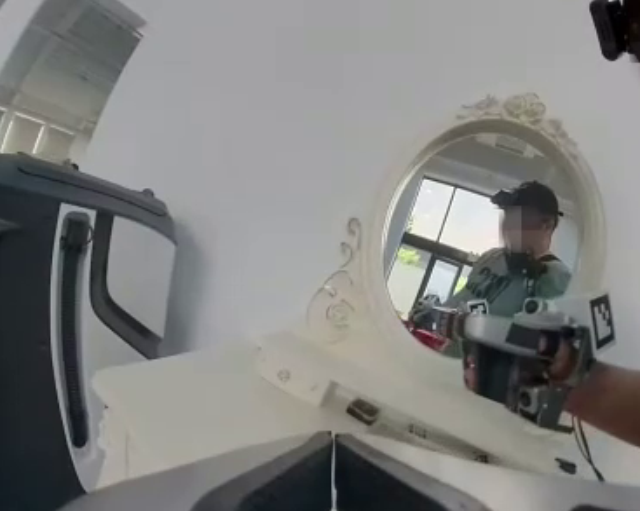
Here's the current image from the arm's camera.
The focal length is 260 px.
<question>Which object, the spot at 475,330 or the spot at 299,408, has more distance to the camera?</question>
<answer>The spot at 299,408.</answer>
<question>distance camera the spot at 95,217
[millimetres]</question>
<answer>About 436 millimetres.</answer>
<question>Where along the depth axis is the spot at 96,382, counting from the camera, in millimetres?</question>
<answer>About 307 millimetres.</answer>
<question>What's the camera depth reading for the spot at 433,433, in millimetres?</question>
<answer>About 450 millimetres.</answer>
<question>Find the depth of the spot at 452,452. [millimetres]</question>
<answer>About 413 millimetres.</answer>
<question>What distance is the spot at 414,363 from the camera at, in millimetres?</question>
<answer>About 517 millimetres.</answer>
